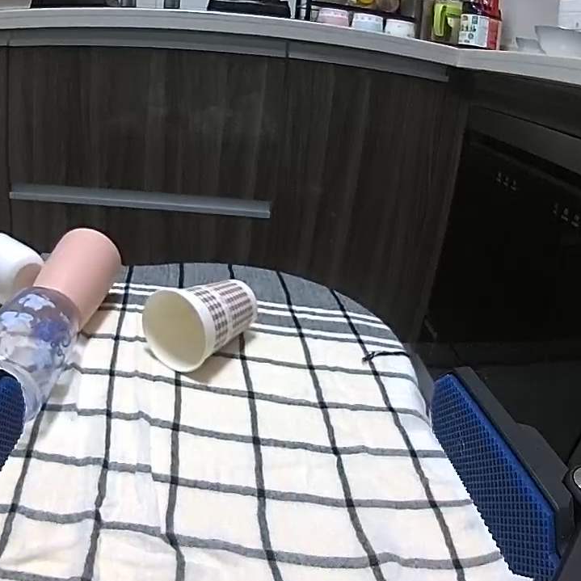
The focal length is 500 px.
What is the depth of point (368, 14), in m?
1.186
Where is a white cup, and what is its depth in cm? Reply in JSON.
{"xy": [2, 267], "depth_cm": 44.8}
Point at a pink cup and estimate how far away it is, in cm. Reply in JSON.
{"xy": [82, 273], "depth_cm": 44.6}
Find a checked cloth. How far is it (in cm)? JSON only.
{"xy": [220, 483], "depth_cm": 29.5}
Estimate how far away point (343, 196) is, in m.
1.042
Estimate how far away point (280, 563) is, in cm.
23.6
